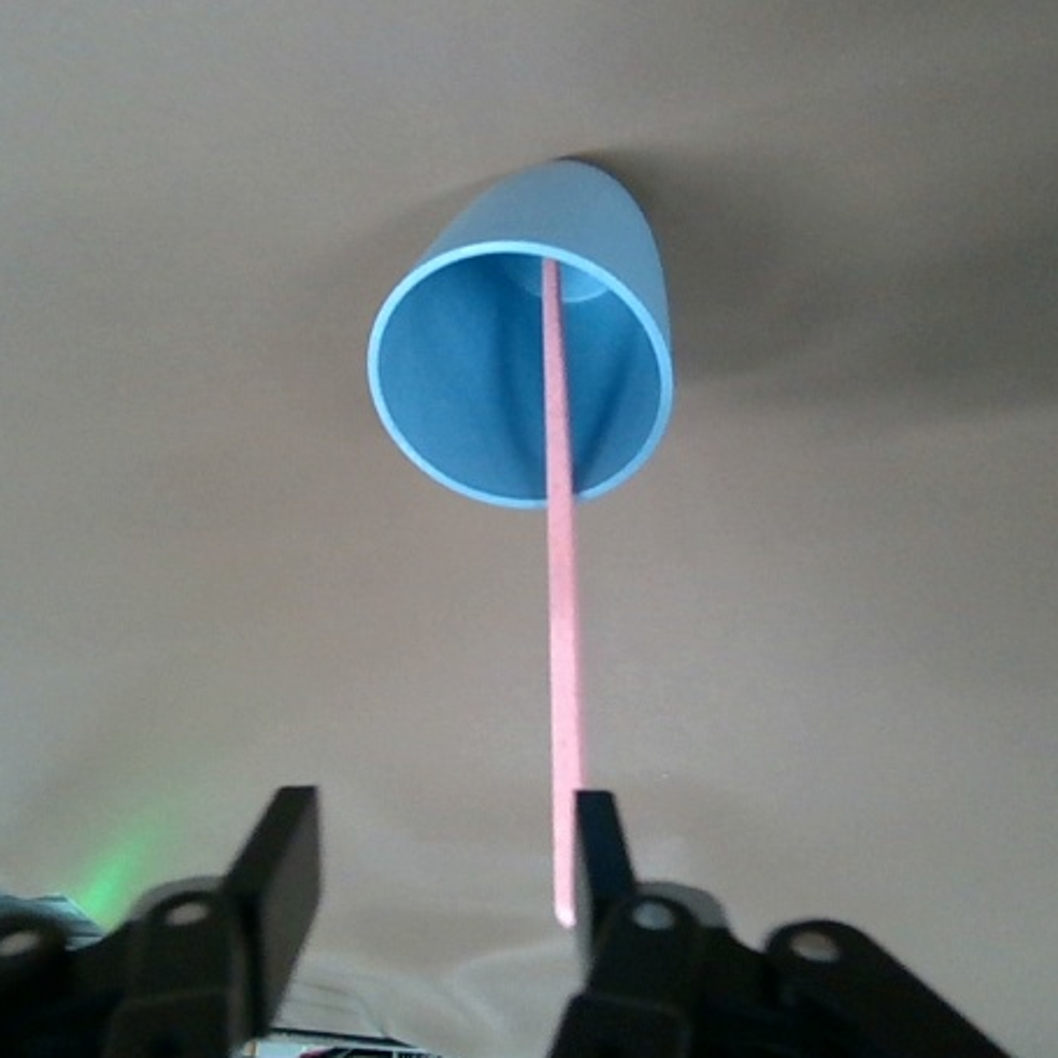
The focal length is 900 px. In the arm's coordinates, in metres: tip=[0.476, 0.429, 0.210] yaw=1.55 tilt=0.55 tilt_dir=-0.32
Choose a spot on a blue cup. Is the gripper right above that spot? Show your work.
Blue cup: at (454, 340)
Spot straight below the gripper: (536, 493)
Gap right in the image ≈ -0.032 m
Gap up in the image ≈ 0.022 m
Image right, in the arm's axes = (cos(yaw), sin(yaw)) = (cos(1.55), sin(1.55)) = (0.021, 1.000)
Image up, in the arm's axes = (-sin(yaw), cos(yaw)) = (-1.000, 0.021)
Move = gap right * image right + gap up * image up = -0.032 * (0.021, 1.000) + 0.022 * (-1.000, 0.021) = (-0.023, -0.032) m
Goal = tip + move = (0.476, 0.429) + (-0.023, -0.032) = (0.453, 0.397) m
Length of the move = sqrt((-0.023)^2 + (-0.032)^2) = 0.039 m
Lined up (within 0.02 m)? 0.039 >= 0.02, so no
